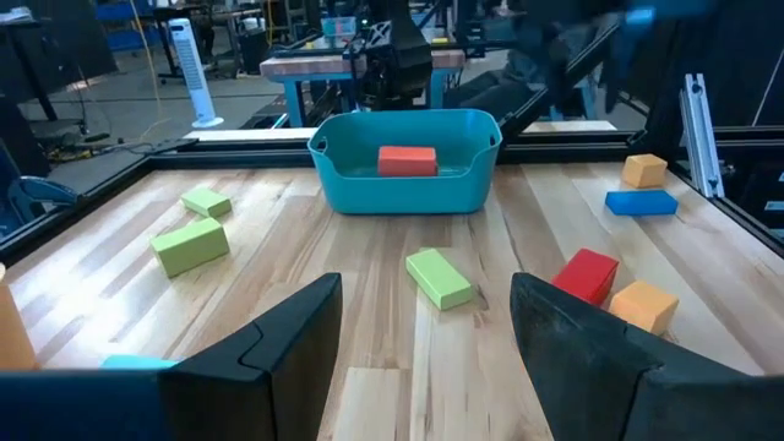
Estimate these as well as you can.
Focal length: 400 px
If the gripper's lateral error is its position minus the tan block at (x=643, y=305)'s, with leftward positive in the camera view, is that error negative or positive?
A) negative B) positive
B) positive
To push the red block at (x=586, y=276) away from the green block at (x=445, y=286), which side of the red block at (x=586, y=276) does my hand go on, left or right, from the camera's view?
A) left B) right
A) left
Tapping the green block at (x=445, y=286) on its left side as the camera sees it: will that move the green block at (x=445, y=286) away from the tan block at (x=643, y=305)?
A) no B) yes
A) no
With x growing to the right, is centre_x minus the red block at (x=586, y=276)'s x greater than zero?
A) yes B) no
B) no
